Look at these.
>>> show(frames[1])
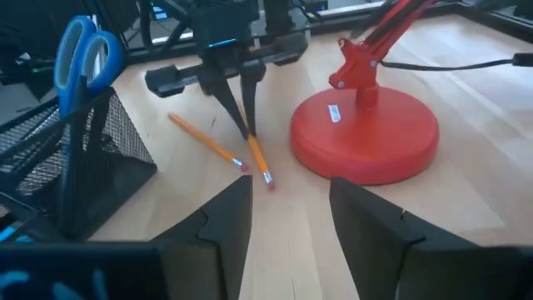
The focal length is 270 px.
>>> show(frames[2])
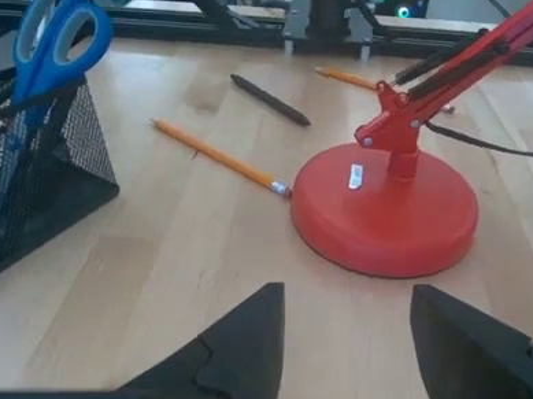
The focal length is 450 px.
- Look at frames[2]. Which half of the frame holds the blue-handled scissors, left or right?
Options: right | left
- left
